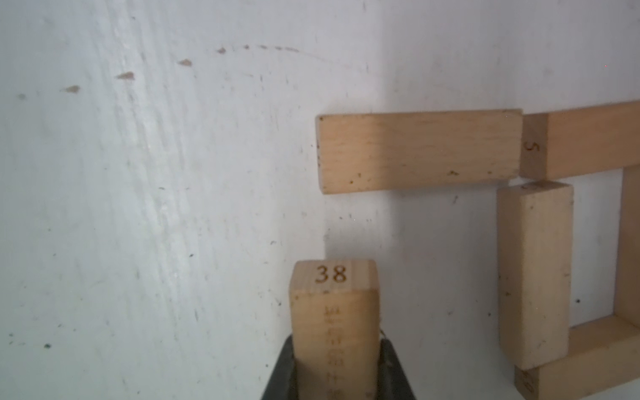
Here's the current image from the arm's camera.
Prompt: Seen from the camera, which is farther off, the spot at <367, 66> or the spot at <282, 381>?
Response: The spot at <367, 66>

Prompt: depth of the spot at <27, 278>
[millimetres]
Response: 101 millimeters

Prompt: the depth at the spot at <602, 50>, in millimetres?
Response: 113 millimeters

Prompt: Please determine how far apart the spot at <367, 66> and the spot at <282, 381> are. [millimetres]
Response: 97 millimeters

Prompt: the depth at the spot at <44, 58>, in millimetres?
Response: 90 millimeters

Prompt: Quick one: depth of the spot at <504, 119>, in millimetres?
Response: 98 millimeters

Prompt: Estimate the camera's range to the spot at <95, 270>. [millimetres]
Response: 103 millimeters

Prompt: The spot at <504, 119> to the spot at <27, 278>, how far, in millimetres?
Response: 172 millimeters

